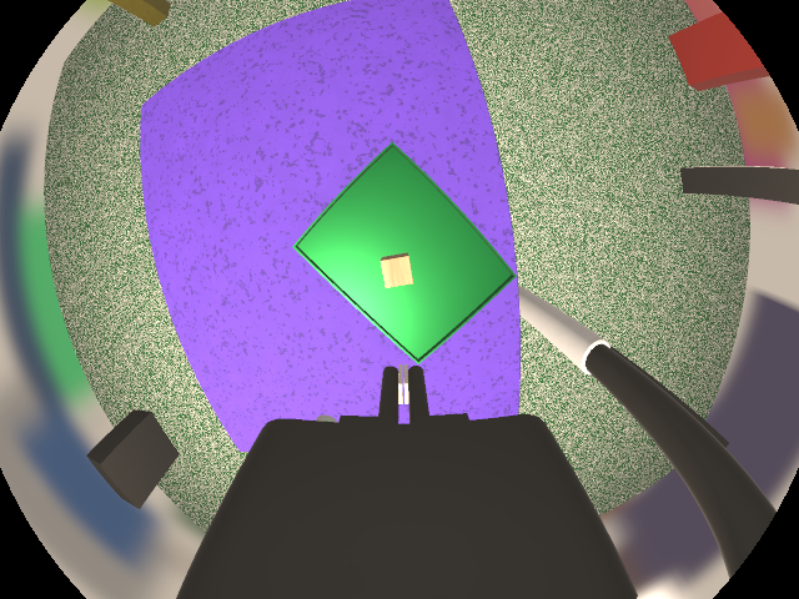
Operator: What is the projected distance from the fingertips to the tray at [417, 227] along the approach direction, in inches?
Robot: 13.2in
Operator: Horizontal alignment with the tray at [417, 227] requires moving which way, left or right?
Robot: right
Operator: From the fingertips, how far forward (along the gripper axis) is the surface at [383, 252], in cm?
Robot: 33.6cm
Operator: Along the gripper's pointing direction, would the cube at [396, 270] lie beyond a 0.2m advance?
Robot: yes
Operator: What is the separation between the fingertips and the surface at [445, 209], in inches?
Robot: 14.0in
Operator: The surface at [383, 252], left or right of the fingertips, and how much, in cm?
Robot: left by 2.9cm
